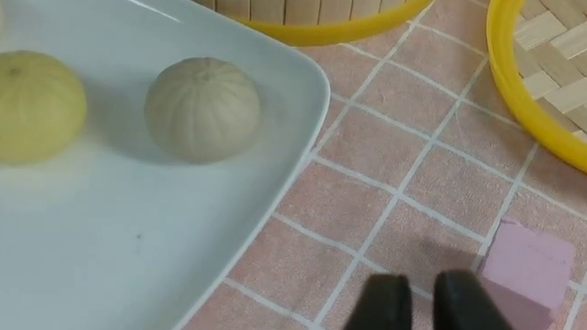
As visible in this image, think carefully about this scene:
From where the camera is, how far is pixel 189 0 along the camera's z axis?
17.14 inches

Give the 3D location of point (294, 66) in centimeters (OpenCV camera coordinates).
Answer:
(0.0, -5.0, 40.6)

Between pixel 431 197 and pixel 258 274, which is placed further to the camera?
pixel 431 197

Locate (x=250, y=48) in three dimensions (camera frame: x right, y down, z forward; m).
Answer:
(-0.022, -0.061, 0.420)

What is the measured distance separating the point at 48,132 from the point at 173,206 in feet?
0.20

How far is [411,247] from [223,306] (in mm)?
89

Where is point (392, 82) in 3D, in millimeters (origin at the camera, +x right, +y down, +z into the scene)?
(54, -45, 436)

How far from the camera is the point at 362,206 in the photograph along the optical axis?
0.38m

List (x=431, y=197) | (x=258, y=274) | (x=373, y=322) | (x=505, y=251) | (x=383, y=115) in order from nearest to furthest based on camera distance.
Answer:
(x=373, y=322), (x=505, y=251), (x=258, y=274), (x=431, y=197), (x=383, y=115)

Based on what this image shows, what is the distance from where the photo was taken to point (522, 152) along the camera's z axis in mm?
409

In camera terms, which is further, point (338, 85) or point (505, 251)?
point (338, 85)

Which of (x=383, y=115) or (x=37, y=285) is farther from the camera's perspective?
(x=383, y=115)

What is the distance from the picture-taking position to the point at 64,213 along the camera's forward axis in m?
0.37

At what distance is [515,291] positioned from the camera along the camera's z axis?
1.045 feet

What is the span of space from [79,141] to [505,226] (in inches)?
7.96

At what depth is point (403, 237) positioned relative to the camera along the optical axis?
37.3 centimetres

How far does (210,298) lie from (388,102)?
145 mm

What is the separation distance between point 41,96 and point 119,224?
0.07 m

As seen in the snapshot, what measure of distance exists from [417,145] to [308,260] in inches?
3.50

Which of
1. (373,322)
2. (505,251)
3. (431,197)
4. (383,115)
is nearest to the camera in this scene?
(373,322)

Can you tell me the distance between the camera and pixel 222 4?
0.44 m

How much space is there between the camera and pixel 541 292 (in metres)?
0.32

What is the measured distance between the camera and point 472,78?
442 mm
